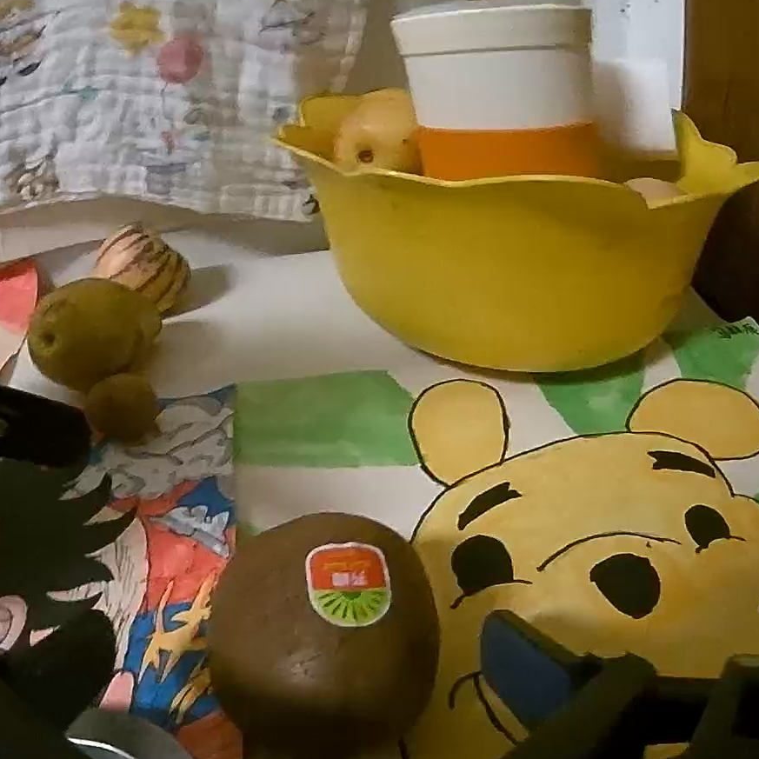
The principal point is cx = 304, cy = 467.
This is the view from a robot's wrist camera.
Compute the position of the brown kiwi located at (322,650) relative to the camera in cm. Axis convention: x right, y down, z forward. (0.5, 3.9, 13.1)
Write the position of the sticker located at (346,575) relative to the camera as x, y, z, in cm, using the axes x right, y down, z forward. (1.0, 2.4, 13.8)
